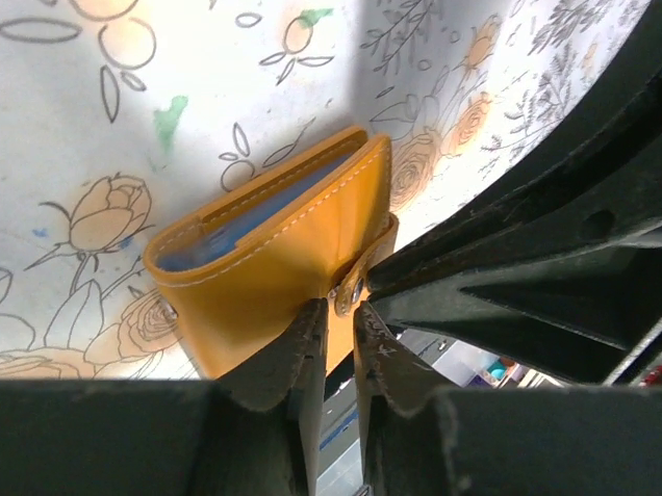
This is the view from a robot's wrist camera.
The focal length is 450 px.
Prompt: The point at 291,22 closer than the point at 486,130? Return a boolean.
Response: true

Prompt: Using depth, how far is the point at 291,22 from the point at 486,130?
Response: 13.6 cm

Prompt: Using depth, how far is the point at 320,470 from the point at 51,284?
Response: 29.4 cm

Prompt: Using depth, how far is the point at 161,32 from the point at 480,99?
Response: 14.2 cm

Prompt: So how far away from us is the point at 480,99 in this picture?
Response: 18.6 cm

